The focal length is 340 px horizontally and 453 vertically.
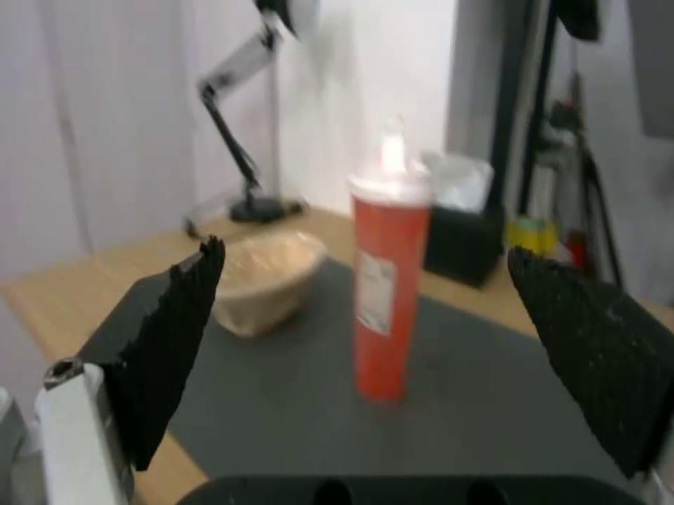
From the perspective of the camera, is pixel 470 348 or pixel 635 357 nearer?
pixel 635 357

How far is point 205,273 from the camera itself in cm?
10.3

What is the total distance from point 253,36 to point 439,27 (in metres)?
0.56

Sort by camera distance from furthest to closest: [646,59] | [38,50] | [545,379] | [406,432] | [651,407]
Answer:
[646,59], [38,50], [545,379], [406,432], [651,407]

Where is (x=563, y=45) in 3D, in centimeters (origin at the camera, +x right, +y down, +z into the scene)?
(161.6, -111.1, 239.5)

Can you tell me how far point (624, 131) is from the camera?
2.29 metres

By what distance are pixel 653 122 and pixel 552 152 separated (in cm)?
39.2

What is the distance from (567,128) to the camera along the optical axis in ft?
6.62

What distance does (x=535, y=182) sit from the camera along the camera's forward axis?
1.62m

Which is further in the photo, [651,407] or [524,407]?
[524,407]

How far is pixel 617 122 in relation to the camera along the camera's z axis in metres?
2.31

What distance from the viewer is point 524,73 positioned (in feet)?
3.28

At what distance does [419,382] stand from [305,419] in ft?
0.46

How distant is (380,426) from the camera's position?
0.34 meters

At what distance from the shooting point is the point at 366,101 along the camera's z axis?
854mm

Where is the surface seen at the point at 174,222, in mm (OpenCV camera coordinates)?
(-600, -82, 1246)

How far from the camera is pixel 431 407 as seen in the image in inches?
14.41

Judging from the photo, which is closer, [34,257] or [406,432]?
[406,432]

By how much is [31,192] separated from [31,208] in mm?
32

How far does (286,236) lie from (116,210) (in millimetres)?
786

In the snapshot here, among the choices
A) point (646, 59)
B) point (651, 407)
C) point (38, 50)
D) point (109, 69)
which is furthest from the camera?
point (646, 59)

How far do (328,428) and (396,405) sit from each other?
0.255 feet

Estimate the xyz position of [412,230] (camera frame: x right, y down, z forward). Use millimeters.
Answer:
(68, -15, 309)
